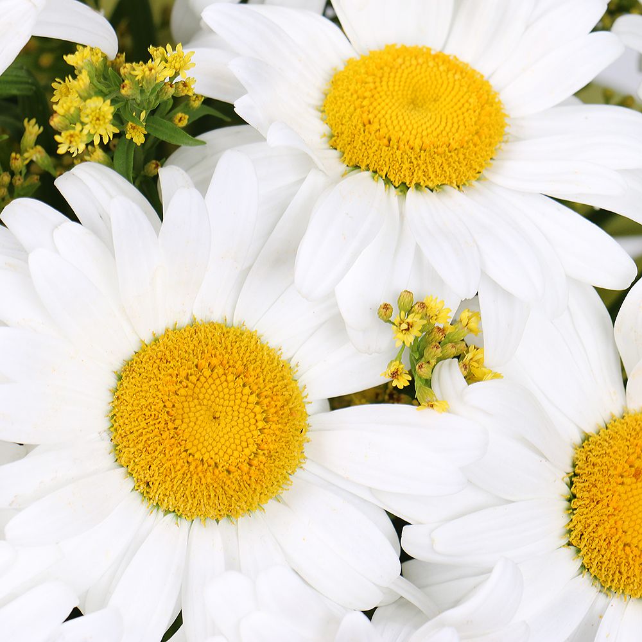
The image puts the yellow goldenrod flower near (98,119) at a depth of 176 mm.
The real-world width of the daisy petal near (339,232) is close to 8 mm.
From the lens, the small yellow flower cluster near (117,98) is about 182 mm away.
